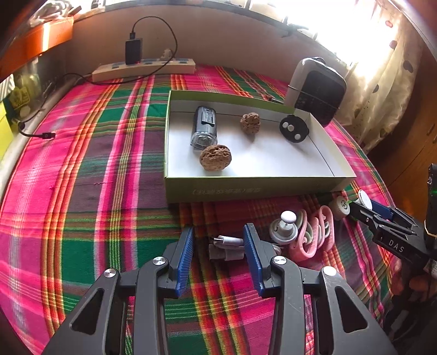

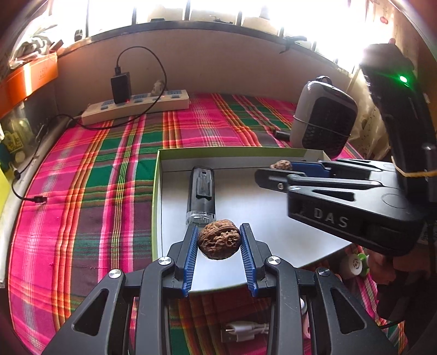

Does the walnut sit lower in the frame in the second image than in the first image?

Yes.

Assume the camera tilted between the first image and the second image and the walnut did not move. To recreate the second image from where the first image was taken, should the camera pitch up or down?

Up.

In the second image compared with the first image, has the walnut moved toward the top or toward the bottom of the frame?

Toward the bottom.

